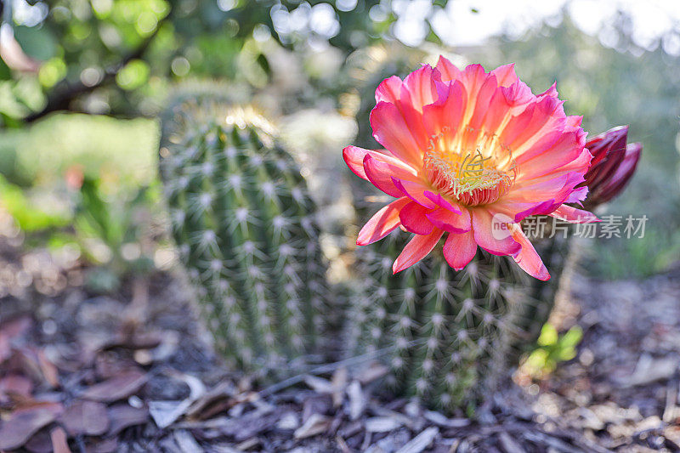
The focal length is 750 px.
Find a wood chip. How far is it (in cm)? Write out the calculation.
Pixel: (116, 387)
Endpoints: (83, 398), (146, 377)
Size in the image = sqrt((146 - 83)**2 + (398 - 377)**2) = 66 px
Physical size ~ 5.4 cm
Distance = focal length * physical size / size in the image = 750 * 5.4 / 66 = 61.4 cm
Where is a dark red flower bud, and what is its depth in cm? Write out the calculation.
Pixel: (609, 165)
Endpoints: (591, 210), (625, 126)
Size in the image = sqrt((625 - 591)**2 + (210 - 126)**2) = 91 px
Physical size ~ 6.2 cm
Distance = focal length * physical size / size in the image = 750 * 6.2 / 91 = 51.1 cm
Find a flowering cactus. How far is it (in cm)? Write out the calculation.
Pixel: (463, 198)
Endpoints: (425, 399), (489, 73)
Size in the image = sqrt((489 - 425)**2 + (399 - 73)**2) = 332 px
Physical size ~ 20.8 cm
Distance = focal length * physical size / size in the image = 750 * 20.8 / 332 = 47.0 cm
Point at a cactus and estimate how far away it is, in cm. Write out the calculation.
Pixel: (245, 234)
Endpoints: (201, 99), (286, 370)
Size in the image = sqrt((286 - 201)**2 + (370 - 99)**2) = 284 px
Physical size ~ 23.9 cm
Distance = focal length * physical size / size in the image = 750 * 23.9 / 284 = 63.1 cm
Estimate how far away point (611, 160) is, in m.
0.51
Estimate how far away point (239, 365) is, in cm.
68.5
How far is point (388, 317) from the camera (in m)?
0.62
